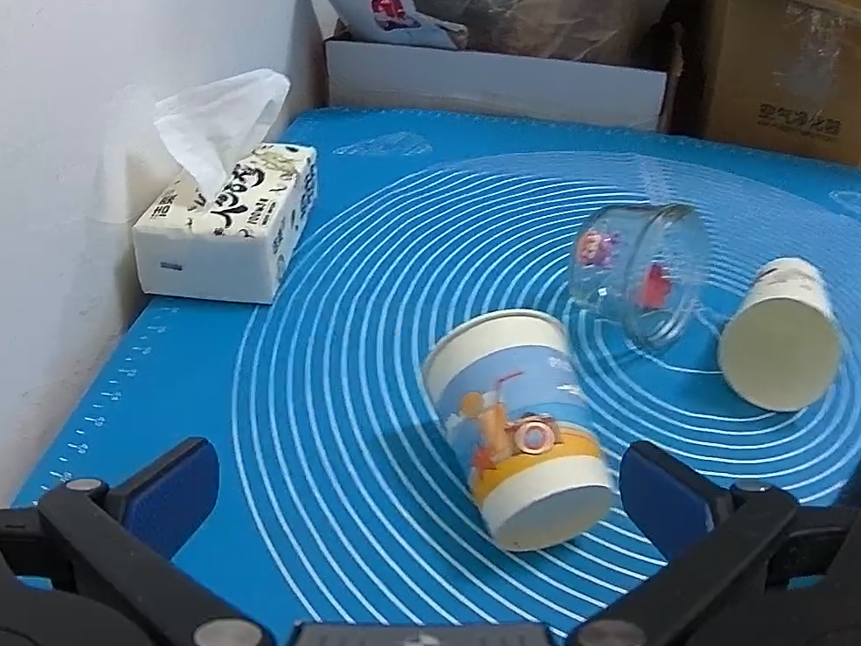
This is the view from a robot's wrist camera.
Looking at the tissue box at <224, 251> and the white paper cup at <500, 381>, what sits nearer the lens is the white paper cup.
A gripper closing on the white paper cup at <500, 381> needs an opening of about 5.6 cm.
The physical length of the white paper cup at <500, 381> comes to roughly 10.0 cm.
